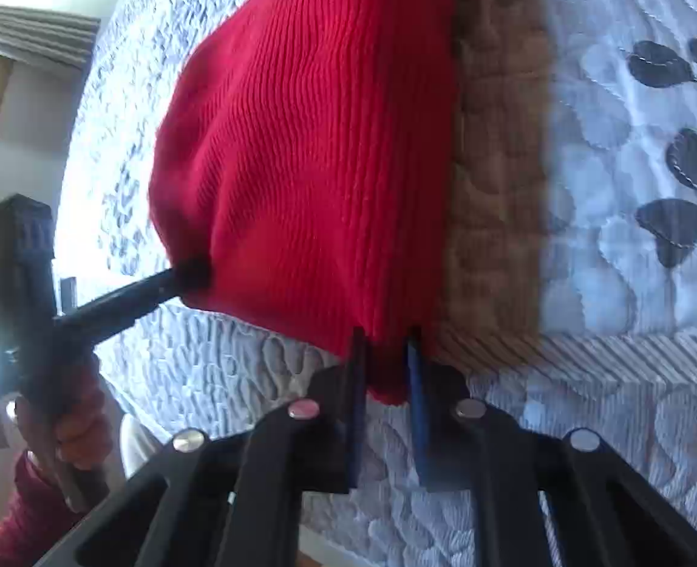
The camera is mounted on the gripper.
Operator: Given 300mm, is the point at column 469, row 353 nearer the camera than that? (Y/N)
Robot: Y
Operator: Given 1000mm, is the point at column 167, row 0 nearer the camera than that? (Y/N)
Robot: Y
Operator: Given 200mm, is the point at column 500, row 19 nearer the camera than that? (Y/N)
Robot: Y
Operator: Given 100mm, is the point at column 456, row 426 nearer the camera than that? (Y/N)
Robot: Y
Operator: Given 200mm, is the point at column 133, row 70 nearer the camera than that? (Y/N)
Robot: N
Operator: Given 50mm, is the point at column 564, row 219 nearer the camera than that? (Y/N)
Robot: N
